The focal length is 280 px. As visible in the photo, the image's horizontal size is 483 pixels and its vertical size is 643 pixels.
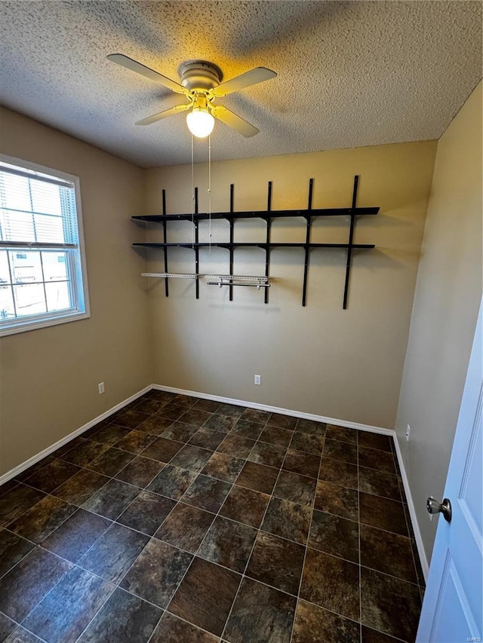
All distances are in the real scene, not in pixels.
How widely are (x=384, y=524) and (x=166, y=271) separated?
3080mm

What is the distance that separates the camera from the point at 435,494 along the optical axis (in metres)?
1.55

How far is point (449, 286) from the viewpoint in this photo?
171 centimetres

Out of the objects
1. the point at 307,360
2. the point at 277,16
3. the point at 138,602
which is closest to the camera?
the point at 277,16

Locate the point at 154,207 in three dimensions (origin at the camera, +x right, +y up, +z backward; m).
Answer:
(-1.03, 1.35, -3.32)

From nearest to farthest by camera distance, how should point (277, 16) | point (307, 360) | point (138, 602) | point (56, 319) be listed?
point (277, 16), point (138, 602), point (56, 319), point (307, 360)

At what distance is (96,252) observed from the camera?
9.16ft

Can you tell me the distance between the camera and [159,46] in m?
1.38

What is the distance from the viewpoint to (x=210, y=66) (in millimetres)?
1480

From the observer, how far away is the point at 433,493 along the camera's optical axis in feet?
5.21

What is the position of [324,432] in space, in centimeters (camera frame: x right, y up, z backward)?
(86, -114, -290)

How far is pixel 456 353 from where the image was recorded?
1476 millimetres

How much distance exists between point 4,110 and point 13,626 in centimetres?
303

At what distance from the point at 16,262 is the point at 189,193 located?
5.86 ft

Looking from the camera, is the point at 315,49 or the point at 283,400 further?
the point at 283,400

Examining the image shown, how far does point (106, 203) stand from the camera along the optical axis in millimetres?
2842

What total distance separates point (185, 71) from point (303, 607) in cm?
284

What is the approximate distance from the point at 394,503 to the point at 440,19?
8.94 feet

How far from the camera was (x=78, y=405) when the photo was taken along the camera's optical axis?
2742mm

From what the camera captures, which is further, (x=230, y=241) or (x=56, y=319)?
(x=230, y=241)

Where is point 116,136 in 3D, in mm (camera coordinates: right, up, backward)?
(-1072, 1594, -2410)

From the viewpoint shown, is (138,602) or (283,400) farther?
(283,400)

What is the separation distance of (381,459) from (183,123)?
10.6 feet
